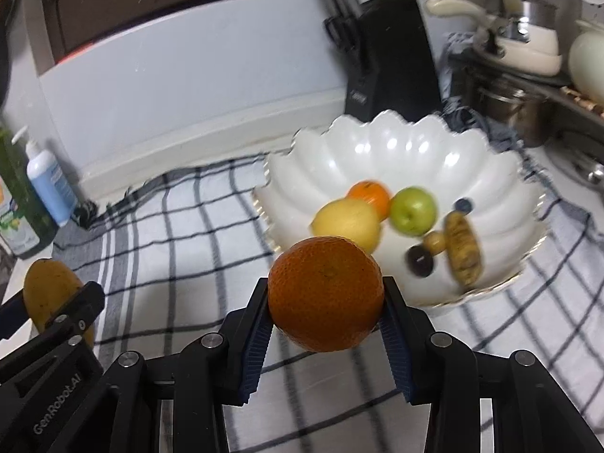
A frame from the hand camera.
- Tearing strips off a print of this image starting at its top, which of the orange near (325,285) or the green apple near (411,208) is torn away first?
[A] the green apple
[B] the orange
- [A] the green apple
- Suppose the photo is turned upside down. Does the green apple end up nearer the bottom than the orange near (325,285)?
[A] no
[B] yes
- [B] yes
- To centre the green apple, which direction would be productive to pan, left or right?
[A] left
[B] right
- [B] right
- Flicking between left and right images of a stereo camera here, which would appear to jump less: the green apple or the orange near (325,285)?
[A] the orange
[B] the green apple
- [B] the green apple
